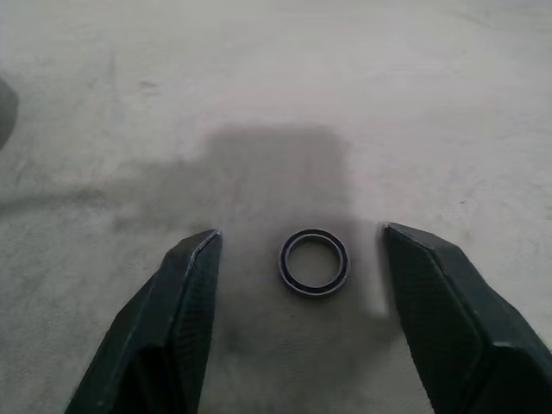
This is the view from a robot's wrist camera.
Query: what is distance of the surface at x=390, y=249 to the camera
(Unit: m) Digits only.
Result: 0.101
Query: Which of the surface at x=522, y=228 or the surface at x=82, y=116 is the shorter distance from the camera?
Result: surface at x=522, y=228
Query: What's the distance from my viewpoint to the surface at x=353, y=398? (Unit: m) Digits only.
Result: 0.082
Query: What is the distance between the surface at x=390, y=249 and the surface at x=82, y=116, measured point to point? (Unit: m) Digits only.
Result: 0.121
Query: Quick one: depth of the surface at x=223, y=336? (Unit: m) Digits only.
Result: 0.089
